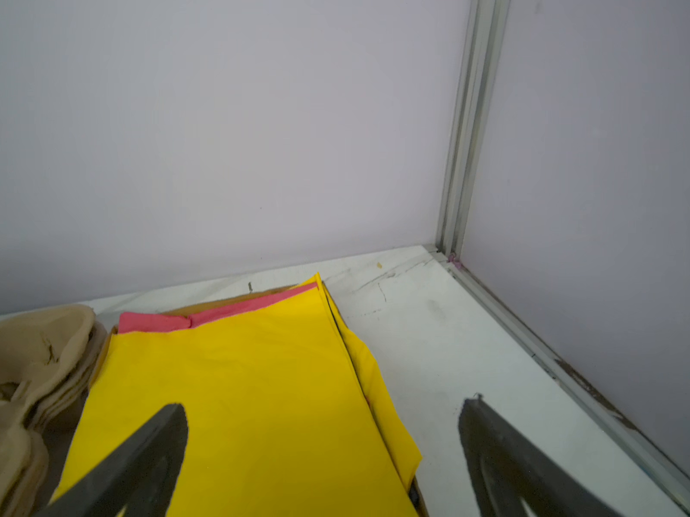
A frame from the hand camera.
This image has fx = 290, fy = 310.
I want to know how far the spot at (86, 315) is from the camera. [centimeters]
roughly 24.4 centimeters
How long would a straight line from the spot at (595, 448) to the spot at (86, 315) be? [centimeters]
roughly 43.1 centimeters
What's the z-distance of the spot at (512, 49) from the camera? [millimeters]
roughly 356 millimeters
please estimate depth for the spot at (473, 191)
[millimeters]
roughly 461 millimeters
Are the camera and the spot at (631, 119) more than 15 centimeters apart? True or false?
true
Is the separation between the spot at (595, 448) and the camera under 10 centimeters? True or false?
false
